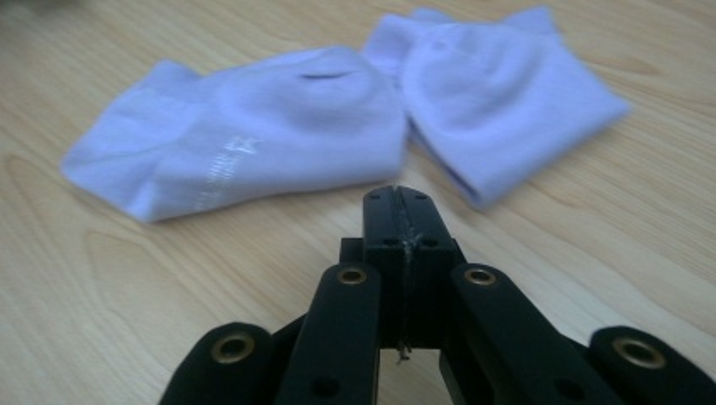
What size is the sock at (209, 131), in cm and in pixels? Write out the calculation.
True span ≈ 14.5 cm
Endpoints: (65, 158), (397, 98)
Span in pixels = √((397 − 65)² + (158 − 98)²) = 337 px
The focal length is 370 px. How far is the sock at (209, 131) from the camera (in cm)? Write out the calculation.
Distance = focal length × true span ÷ span in pixels = 370 × 14.5 ÷ 337 = 15.9 cm
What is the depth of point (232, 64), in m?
0.184
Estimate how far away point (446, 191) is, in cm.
15.2
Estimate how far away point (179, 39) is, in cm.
19.3
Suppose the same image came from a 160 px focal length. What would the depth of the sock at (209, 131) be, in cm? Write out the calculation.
Distance = focal length × true span ÷ span in pixels = 160 × 14.5 ÷ 337 = 6.9 cm
